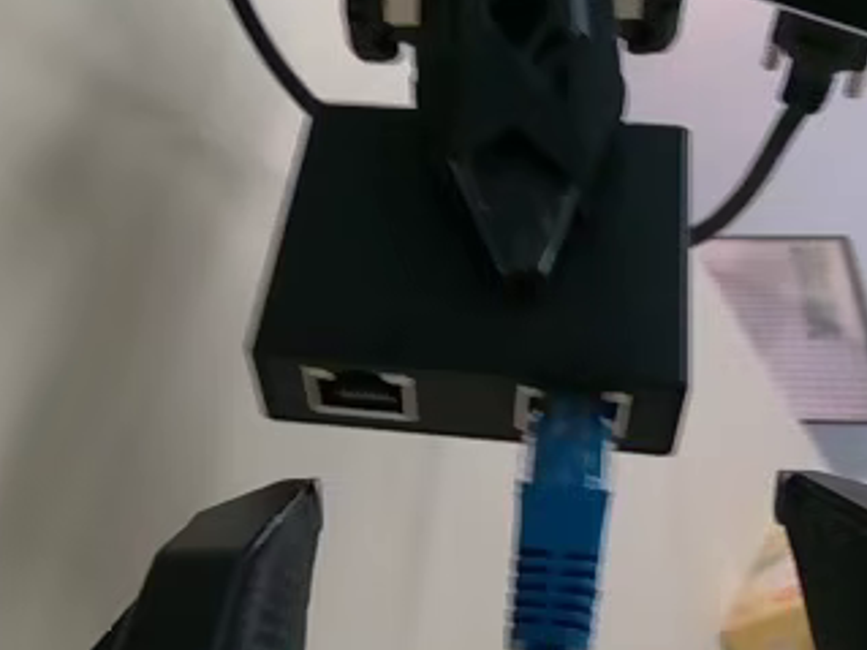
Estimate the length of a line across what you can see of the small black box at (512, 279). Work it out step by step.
Actual size ~ 5.4 cm
Opposite edges: (272, 264), (687, 291)
Size in the image = sqrt((687 - 272)**2 + (291 - 264)**2) = 416 px
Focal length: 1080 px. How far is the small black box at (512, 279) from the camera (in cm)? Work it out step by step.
Distance = focal length * actual size / size in the image = 1080 * 5.4 / 416 = 14.0 cm
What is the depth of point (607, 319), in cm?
13.3
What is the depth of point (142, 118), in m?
0.28
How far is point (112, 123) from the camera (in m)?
0.27
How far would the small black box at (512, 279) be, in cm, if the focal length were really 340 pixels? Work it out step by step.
Distance = focal length * actual size / size in the image = 340 * 5.4 / 416 = 4.4 cm
